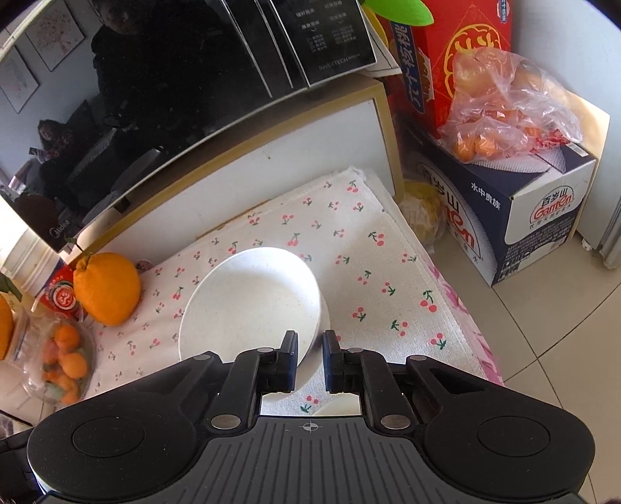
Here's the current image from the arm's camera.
Please tell me the depth of the fruit bag near column 504, row 104 as seen from the camera.
Answer:
31.4 centimetres
Am I right that the spot at column 74, row 230 is closer to the camera than the spot at column 311, row 297, or not? Yes or no?
Answer:
no
What's the depth to the spot at column 271, row 19?
Answer:
18.1 centimetres
what depth is the spot at column 513, row 464 at
Answer:
3.6 centimetres
